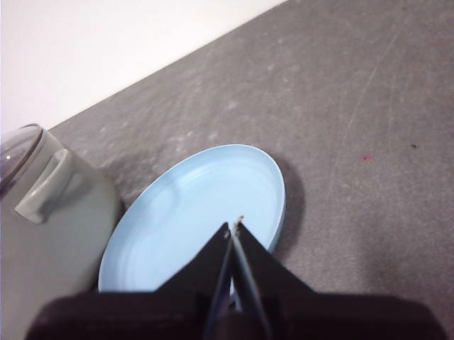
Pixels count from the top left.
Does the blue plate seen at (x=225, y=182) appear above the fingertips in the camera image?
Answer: Yes.
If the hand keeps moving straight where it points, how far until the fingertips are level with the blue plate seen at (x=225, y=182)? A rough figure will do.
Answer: About 0.20 m.
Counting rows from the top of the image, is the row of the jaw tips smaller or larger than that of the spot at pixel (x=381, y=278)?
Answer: Smaller.
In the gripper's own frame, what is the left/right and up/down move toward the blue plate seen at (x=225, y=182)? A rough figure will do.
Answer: Left by 0.01 m, down by 0.07 m.
